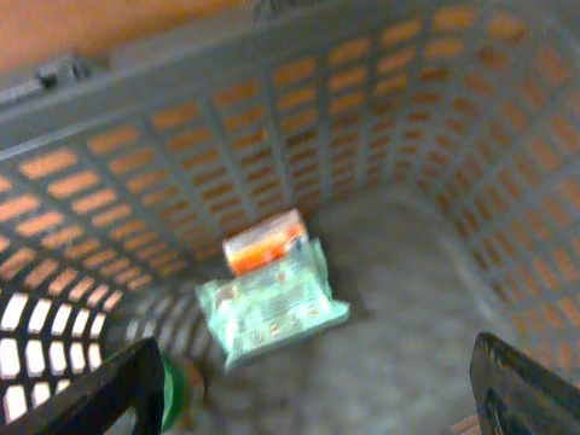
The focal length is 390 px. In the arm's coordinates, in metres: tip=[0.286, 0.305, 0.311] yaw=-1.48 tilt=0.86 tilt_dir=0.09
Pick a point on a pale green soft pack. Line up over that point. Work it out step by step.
Pale green soft pack: at (266, 308)
Where the gripper would land: (318, 376)
Gap right in the image ≈ -0.049 m
Gap up in the image ≈ 0.058 m
Image right, in the arm's axes = (cos(yaw), sin(yaw)) = (cos(-1.48), sin(-1.48)) = (0.091, -0.996)
Image up, in the arm's axes = (-sin(yaw), cos(yaw)) = (0.996, 0.091)
Move = gap right × image right + gap up × image up = -0.049 × (0.091, -0.996) + 0.058 × (0.996, 0.091) = (0.053, 0.054) m
Goal = tip + move = (0.286, 0.305) + (0.053, 0.054) = (0.339, 0.359) m
Distance to move = √(0.053² + 0.054²) = 0.076 m
Lined up already (within 0.02 m)? 0.076 ≥ 0.02, so no
